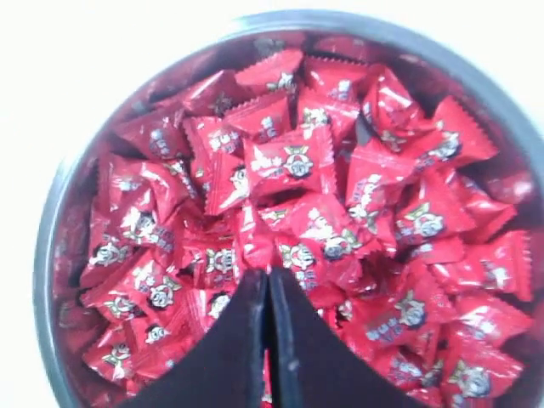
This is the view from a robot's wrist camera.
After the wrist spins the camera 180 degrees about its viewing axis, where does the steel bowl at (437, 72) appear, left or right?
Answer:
left
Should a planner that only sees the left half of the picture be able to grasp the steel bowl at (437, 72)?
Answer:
no
